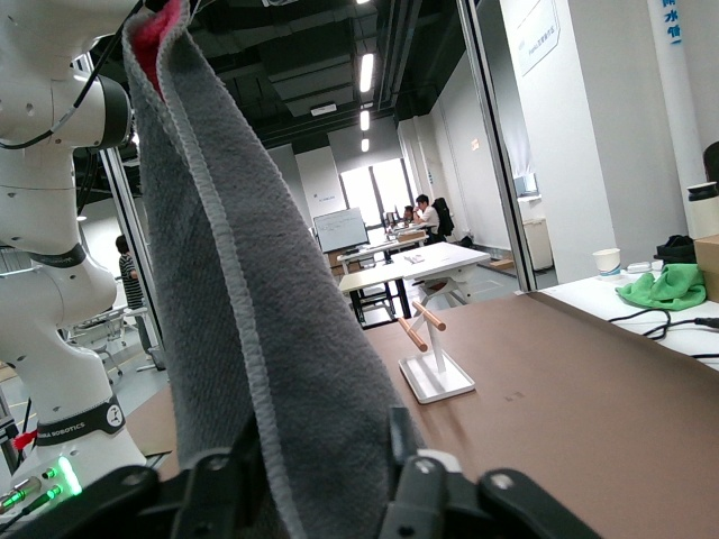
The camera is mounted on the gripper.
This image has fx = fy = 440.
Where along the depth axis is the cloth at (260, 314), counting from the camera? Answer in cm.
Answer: 13.4
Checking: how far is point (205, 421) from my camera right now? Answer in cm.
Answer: 14.7
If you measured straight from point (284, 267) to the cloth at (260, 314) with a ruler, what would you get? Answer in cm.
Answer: 1.8
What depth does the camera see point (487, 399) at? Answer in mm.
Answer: 728
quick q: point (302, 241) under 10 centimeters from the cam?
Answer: nope
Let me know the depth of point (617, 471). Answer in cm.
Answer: 48.1
